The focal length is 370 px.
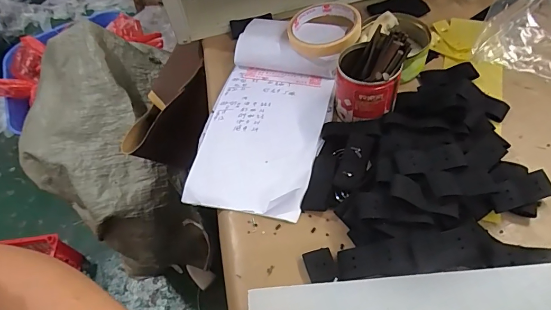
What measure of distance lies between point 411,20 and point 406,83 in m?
0.084

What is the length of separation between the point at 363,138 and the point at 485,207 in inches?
4.94

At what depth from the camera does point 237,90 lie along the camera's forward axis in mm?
459

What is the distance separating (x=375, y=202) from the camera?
0.325 meters

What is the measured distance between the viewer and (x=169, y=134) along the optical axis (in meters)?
0.648

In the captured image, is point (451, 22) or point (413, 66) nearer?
point (413, 66)

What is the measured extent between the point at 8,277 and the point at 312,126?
0.984ft

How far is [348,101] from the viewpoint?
0.391 m

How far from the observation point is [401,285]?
0.279 metres

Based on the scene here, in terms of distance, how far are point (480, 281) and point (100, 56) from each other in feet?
2.929

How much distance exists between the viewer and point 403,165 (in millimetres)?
330

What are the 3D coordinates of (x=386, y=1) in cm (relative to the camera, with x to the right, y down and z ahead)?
(16.8, -23.3, 56.4)

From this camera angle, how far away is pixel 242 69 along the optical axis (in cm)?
47.7

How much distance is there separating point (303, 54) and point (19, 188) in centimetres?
140.5

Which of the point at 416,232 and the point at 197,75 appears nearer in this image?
the point at 416,232

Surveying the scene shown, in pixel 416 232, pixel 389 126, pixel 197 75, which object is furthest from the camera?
pixel 197 75

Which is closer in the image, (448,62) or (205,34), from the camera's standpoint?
(448,62)

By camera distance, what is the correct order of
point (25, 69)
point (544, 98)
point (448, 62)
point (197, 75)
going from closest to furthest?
1. point (544, 98)
2. point (448, 62)
3. point (197, 75)
4. point (25, 69)

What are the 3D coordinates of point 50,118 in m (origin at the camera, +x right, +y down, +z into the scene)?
(-0.551, -0.089, 0.910)

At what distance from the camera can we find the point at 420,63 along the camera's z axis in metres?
0.445

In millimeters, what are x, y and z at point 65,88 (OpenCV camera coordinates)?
(-521, -166, 921)

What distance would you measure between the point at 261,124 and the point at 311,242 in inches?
5.98

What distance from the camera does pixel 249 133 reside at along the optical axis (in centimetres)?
42.3
